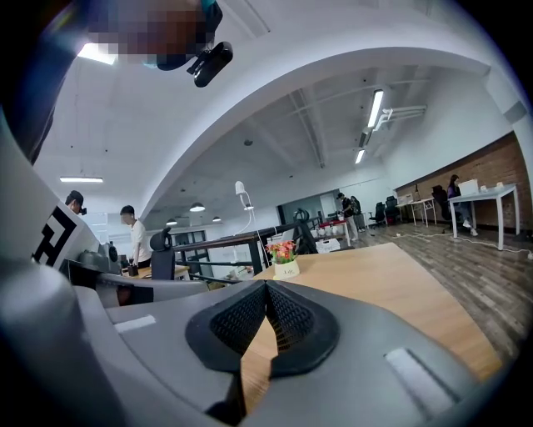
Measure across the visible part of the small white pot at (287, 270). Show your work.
Physical span: about 11.6 cm
Edge pixels: (275, 272), (298, 267)
Span in the image = sqrt((298 - 275)^2 + (272 - 267)^2) = 24 px
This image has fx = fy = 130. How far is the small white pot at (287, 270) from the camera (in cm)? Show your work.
Depth = focal length * physical span / span in the image = 130 * 11.6 / 24 = 62.8 cm
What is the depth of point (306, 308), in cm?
5.7
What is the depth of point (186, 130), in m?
1.418
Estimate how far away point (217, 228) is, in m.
4.831
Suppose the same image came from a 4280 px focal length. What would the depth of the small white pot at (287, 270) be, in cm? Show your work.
Depth = focal length * physical span / span in the image = 4280 * 11.6 / 24 = 2068.7 cm
